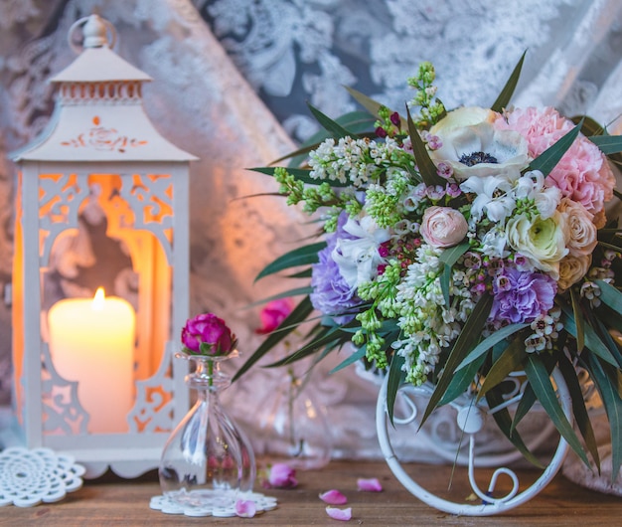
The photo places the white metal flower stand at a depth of 86 centimetres.
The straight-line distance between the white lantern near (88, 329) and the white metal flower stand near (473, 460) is 32 centimetres.
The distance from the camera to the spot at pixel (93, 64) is 93 centimetres.
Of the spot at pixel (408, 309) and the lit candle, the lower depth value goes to the spot at pixel (408, 309).
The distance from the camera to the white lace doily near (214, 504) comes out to 86 centimetres.
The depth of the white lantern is 95 centimetres.
